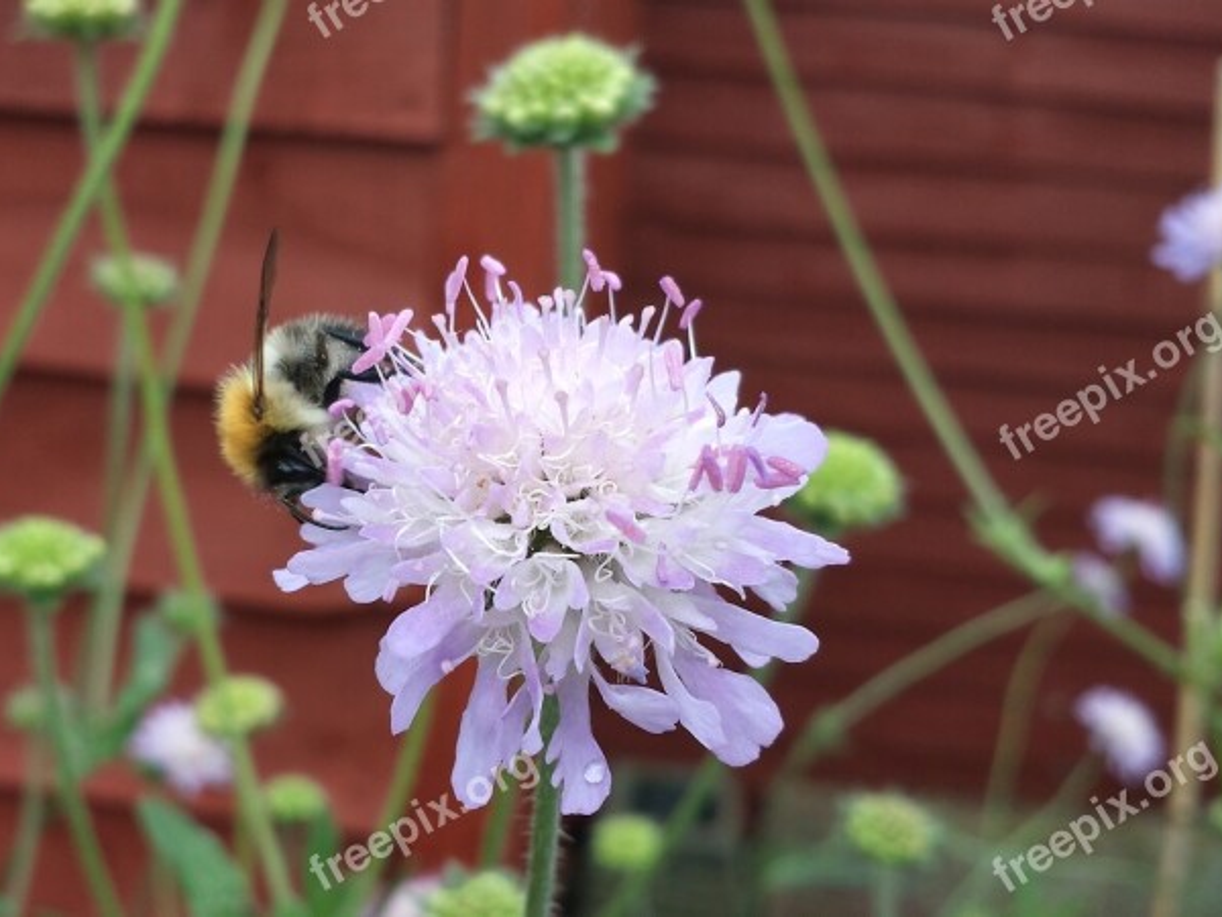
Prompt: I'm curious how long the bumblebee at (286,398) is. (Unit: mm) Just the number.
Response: 18

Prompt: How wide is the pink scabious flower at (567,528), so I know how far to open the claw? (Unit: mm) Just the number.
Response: 32

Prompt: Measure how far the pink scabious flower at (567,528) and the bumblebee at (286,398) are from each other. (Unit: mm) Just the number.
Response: 34

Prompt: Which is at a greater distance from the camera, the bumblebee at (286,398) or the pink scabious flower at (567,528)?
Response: bumblebee

